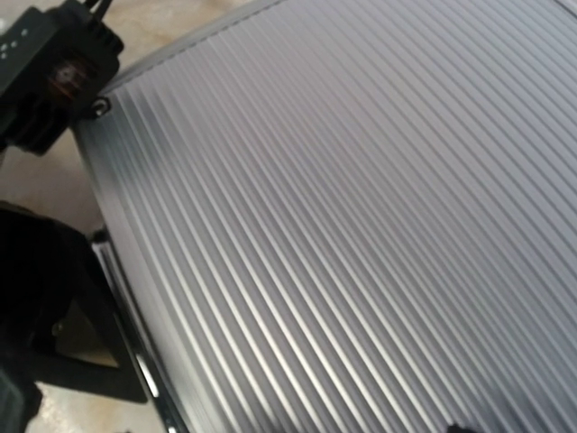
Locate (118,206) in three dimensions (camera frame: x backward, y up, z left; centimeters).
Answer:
(-15.2, 0.4, 5.7)

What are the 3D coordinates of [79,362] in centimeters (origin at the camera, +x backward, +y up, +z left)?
(-16.4, -5.6, 7.9)

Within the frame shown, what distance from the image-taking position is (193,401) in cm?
12.2

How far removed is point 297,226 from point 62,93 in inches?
3.75

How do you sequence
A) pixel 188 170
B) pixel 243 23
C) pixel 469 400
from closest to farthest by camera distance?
pixel 469 400 < pixel 188 170 < pixel 243 23

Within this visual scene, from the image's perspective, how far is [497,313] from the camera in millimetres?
119

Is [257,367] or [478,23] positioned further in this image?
[478,23]

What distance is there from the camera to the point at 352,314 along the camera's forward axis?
0.126 metres

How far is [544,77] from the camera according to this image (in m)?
0.154

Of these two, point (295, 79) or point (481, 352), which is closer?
point (481, 352)

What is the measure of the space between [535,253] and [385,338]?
5.1 cm

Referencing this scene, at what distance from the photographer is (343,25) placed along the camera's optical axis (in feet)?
0.563

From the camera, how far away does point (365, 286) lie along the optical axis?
5.07 inches

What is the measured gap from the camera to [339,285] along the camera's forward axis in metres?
0.130

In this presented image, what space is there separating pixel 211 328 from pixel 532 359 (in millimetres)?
90

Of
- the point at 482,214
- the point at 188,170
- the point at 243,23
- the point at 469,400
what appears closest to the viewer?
the point at 469,400

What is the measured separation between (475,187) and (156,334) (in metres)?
0.107

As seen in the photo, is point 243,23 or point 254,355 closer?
point 254,355

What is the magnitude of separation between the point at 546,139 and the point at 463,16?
0.064 metres

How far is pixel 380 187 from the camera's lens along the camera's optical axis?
0.141 metres

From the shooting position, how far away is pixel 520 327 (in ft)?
0.381

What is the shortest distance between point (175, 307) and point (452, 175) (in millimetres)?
94

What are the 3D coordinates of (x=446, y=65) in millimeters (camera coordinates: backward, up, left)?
(-157, 55, -59)
